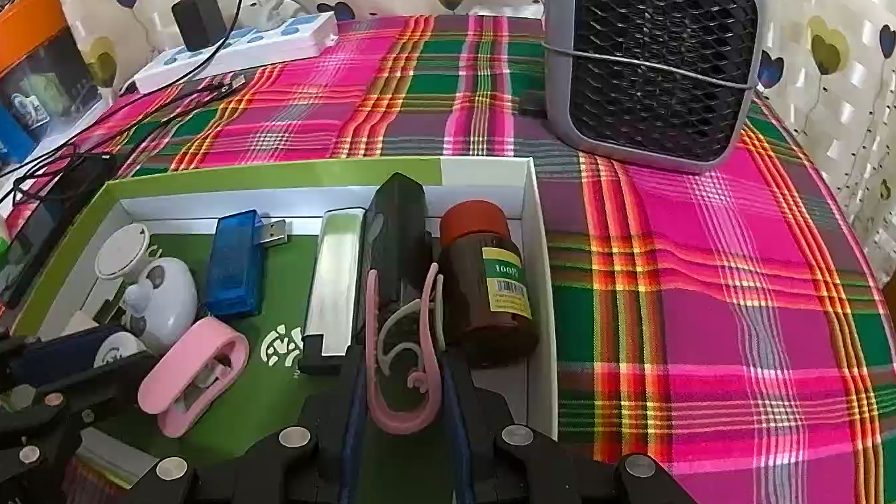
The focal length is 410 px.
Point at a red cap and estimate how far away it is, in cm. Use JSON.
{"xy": [470, 217], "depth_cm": 14.4}
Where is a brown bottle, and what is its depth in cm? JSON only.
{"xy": [488, 321], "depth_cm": 11.5}
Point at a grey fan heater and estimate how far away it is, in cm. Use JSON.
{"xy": [653, 8], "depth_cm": 12.8}
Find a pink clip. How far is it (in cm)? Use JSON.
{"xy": [206, 360], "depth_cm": 12.9}
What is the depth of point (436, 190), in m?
0.172
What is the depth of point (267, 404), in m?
0.138
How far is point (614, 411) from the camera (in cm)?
11.9
